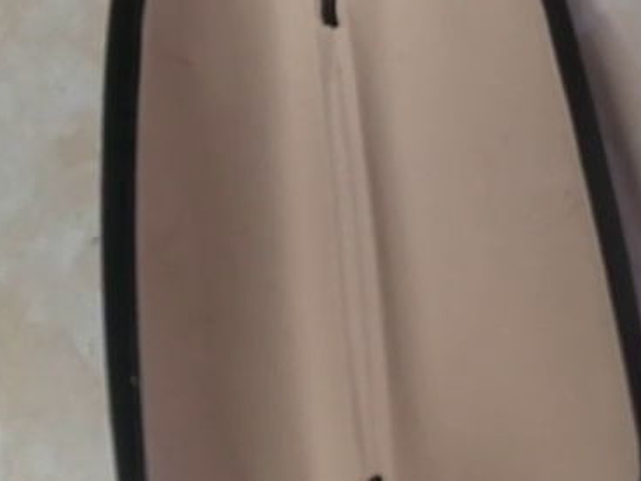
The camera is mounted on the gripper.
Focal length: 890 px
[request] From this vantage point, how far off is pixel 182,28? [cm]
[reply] ~19.6 cm
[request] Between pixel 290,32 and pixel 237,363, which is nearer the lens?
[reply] pixel 237,363
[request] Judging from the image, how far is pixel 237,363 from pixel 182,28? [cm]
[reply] ~7.5 cm
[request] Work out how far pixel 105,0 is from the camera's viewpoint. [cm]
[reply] ~22.9 cm
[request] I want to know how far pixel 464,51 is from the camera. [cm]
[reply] ~21.0 cm
